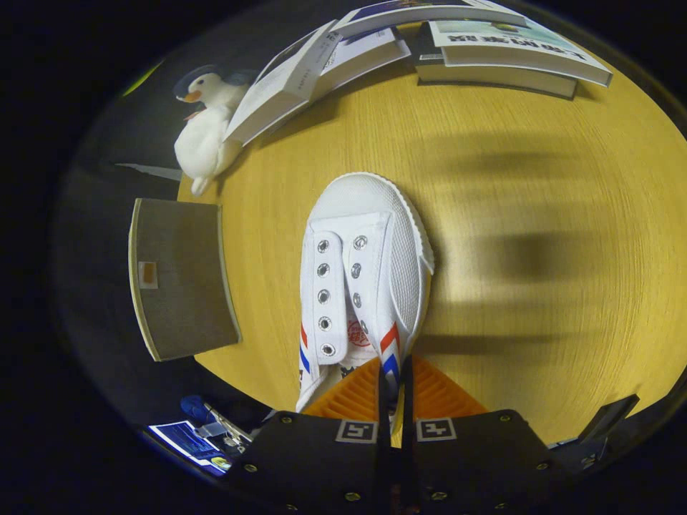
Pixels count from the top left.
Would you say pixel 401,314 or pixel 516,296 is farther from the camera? pixel 516,296
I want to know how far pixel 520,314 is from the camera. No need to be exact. around 14 centimetres
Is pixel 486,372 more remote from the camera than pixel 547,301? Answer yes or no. yes
